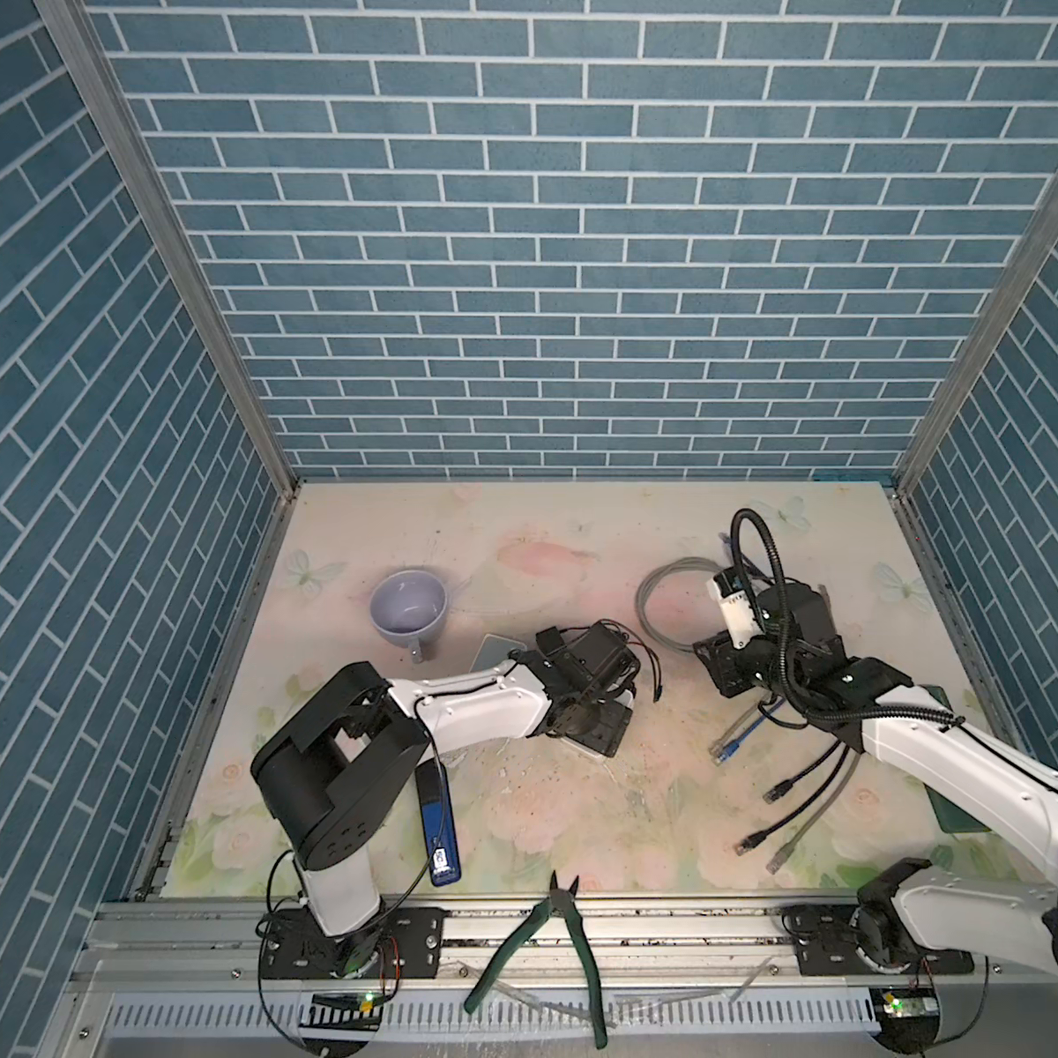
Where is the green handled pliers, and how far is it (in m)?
(559, 898), 0.780 m
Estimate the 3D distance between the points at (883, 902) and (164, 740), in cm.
92.5
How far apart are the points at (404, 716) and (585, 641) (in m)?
0.28
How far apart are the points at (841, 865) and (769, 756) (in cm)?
15.3
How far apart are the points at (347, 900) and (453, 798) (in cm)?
26.7
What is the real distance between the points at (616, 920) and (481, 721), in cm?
38.8
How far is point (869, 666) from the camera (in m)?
0.63
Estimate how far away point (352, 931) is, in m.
0.63
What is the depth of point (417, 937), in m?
0.75
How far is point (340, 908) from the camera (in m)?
0.60
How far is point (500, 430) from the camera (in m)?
1.19
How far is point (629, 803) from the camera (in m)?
0.86
